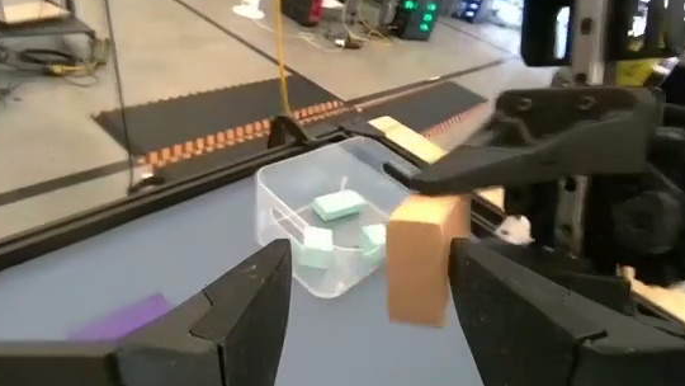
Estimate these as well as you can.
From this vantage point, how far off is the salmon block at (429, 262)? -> 11.1 centimeters, roughly.
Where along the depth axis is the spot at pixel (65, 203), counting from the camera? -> It's 148.6 centimeters away.
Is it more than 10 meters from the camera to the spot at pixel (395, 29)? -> no
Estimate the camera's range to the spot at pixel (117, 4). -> 322.0 centimeters.
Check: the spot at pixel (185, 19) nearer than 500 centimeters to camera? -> yes
